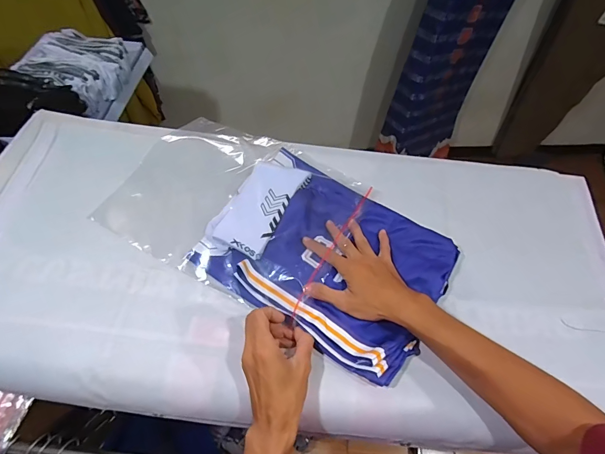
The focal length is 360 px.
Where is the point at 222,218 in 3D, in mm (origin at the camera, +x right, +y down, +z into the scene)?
(-127, -14, 565)

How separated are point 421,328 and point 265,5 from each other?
1.444 metres

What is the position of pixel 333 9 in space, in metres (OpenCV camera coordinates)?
(0.124, -0.879, 1.445)

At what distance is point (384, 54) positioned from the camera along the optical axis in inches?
61.61

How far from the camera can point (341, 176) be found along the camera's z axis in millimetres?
628

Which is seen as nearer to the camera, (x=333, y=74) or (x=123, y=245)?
(x=123, y=245)

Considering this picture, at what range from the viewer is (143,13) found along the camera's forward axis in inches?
53.67

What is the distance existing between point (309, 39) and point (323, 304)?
136.9 centimetres

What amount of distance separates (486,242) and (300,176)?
1.069ft

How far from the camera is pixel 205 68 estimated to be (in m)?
1.564

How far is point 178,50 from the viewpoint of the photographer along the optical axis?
149.0 centimetres

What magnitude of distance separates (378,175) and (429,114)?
1.092m

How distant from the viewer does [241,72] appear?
160.2cm

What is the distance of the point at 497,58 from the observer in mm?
1705

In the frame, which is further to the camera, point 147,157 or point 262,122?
point 262,122

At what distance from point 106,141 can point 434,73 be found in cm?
119.5

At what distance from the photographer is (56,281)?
51.7 centimetres

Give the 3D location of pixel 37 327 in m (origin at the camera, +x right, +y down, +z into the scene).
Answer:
(-0.353, 0.134, 0.476)

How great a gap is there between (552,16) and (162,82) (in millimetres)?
1648

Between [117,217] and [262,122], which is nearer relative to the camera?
[117,217]

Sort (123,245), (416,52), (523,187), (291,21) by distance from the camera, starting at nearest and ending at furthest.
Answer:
1. (123,245)
2. (523,187)
3. (416,52)
4. (291,21)

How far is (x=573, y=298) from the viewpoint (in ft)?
1.739

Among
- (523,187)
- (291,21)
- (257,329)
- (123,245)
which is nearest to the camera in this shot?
(257,329)
